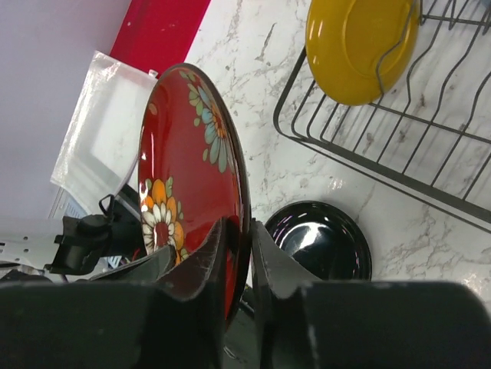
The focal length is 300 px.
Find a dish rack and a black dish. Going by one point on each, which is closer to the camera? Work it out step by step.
Dish rack: pixel (420, 140), depth ~ 33.5 cm
Black dish: pixel (314, 232), depth ~ 38.2 cm
Comparison: 33.5 < 38.2
Closer to the camera: dish rack
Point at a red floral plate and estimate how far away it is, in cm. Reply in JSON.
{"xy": [192, 169], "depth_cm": 18.5}
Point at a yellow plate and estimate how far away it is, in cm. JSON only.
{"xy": [350, 34], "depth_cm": 29.0}
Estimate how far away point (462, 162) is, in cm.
31.4
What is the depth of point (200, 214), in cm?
18.0
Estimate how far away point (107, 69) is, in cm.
67.7
